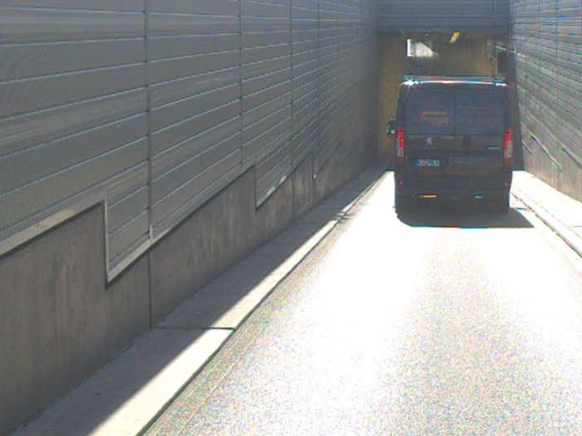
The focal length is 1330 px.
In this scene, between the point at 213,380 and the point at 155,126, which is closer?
the point at 213,380

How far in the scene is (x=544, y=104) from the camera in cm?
3327

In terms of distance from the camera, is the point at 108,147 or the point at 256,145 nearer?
the point at 108,147

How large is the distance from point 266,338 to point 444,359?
146 centimetres

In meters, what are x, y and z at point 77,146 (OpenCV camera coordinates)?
(-1.19, -0.39, 7.71)

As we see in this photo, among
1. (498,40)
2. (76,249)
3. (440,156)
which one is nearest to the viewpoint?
(76,249)

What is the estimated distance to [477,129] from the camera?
21.8 metres

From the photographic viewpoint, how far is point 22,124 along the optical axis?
6.70 m

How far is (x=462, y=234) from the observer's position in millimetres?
17983

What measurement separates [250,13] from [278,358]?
6.79m

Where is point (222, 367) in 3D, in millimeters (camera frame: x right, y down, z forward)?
(-416, 883, 8481)

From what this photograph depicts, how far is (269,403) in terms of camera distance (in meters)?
7.47

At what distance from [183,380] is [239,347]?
1.30m

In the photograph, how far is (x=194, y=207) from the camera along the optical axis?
11.5 m

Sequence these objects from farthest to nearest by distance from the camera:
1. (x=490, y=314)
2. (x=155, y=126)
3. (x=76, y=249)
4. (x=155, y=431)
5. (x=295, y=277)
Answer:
(x=295, y=277) → (x=490, y=314) → (x=155, y=126) → (x=76, y=249) → (x=155, y=431)

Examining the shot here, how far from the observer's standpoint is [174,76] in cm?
1054

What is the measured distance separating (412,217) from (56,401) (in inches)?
562

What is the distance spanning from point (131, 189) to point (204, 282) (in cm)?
311

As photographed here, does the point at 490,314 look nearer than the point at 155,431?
No

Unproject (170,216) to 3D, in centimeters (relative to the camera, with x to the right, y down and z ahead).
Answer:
(-91, -2, 1050)

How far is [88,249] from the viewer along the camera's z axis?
7988mm

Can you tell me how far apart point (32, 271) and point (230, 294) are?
15.8 feet

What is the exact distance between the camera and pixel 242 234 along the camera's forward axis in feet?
47.4
